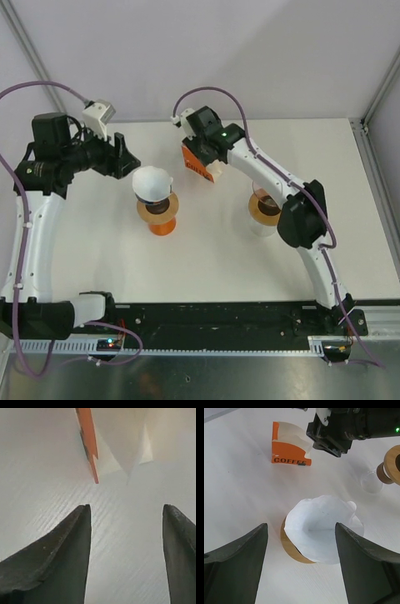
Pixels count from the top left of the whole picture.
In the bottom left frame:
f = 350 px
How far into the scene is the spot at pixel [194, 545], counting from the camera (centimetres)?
9.6 centimetres

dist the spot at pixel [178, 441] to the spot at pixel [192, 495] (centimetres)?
5.3 centimetres

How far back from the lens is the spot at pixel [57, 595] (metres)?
0.084 metres

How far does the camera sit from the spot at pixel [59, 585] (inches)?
3.4 inches

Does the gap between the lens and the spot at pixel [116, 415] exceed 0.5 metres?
no

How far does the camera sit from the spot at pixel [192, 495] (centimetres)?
32.0 centimetres

